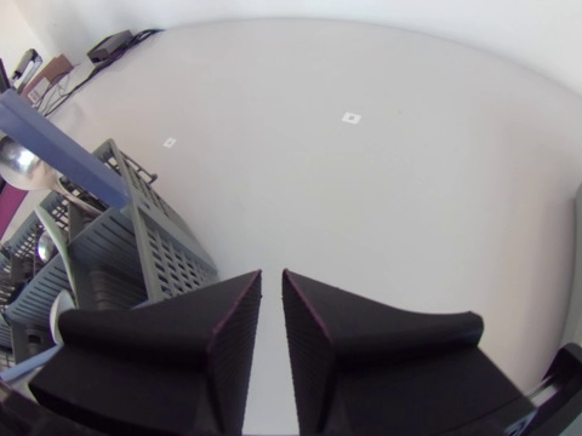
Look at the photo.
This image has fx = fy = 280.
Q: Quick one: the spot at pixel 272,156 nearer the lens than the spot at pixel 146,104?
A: yes
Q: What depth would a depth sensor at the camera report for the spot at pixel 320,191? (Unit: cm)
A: The photo places the spot at pixel 320,191 at a depth of 24.7 centimetres.
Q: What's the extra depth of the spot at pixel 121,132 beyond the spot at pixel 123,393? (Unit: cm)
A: The additional distance from the camera to the spot at pixel 121,132, beyond the spot at pixel 123,393, is 35.4 centimetres.
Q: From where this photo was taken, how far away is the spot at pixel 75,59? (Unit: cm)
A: From the look of it, the spot at pixel 75,59 is 122.9 centimetres from the camera.
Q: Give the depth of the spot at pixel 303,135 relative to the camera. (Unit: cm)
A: In camera coordinates, the spot at pixel 303,135 has a depth of 28.6 centimetres.
